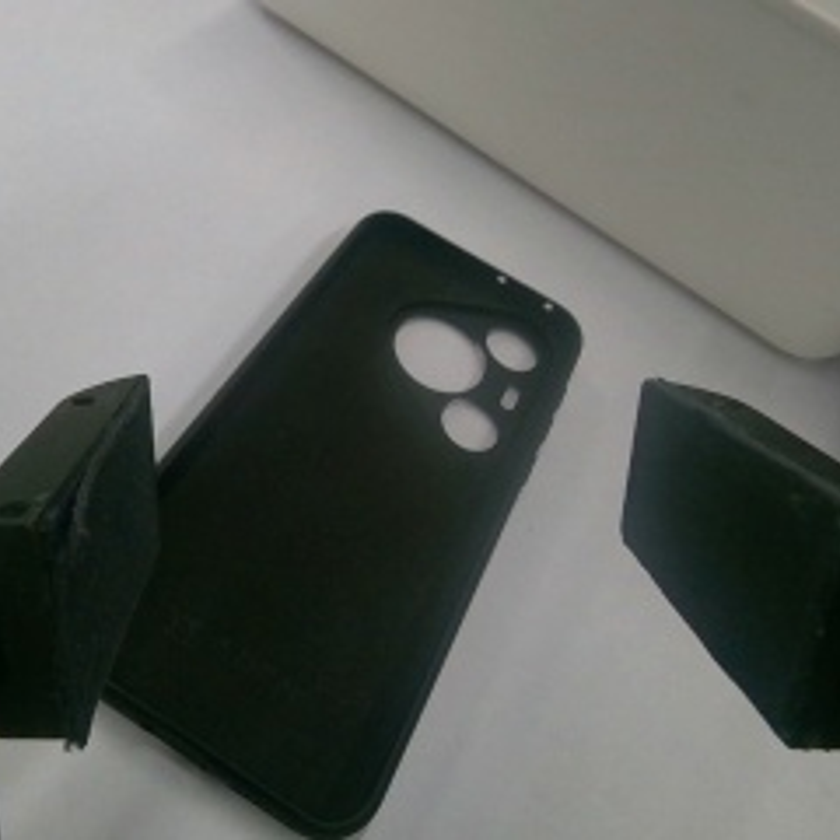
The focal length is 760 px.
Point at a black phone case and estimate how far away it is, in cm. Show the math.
Position in the image: (334, 516)
Edges: (178, 446), (478, 580)
Apparent span = √((478 − 178)² + (580 − 446)²) = 329 px
True span ≈ 8.1 cm
Depth = focal length × true span / apparent span = 760 × 8.1 / 329 = 18.7 cm
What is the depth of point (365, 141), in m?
0.27
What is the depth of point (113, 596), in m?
0.09
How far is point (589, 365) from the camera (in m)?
0.24
